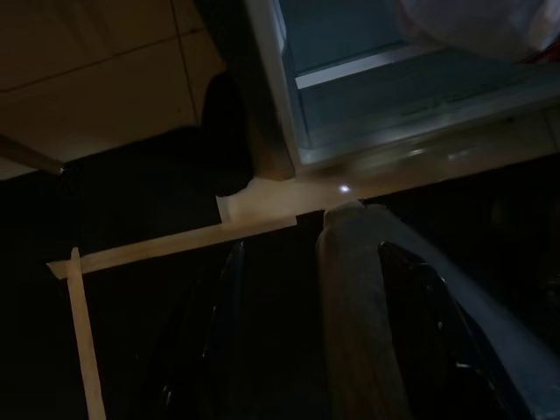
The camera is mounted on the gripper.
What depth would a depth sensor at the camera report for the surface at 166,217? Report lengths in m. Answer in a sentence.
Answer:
The estimated depth of the surface at 166,217 from the camera is 0.641 metres.
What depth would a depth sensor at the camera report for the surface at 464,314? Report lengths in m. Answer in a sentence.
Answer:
The estimated depth of the surface at 464,314 from the camera is 0.077 metres.
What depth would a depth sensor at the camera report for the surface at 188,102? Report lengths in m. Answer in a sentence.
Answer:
The estimated depth of the surface at 188,102 from the camera is 0.665 metres.
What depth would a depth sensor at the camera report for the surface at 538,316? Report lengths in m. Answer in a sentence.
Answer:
The estimated depth of the surface at 538,316 from the camera is 0.555 metres.
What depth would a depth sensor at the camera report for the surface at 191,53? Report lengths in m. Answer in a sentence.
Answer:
The estimated depth of the surface at 191,53 from the camera is 0.677 metres.
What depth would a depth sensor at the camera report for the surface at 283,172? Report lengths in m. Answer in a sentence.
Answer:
The estimated depth of the surface at 283,172 from the camera is 0.559 metres.
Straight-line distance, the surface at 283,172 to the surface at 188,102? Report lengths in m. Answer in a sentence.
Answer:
Between the surface at 283,172 and the surface at 188,102, the distance is 0.253 metres.
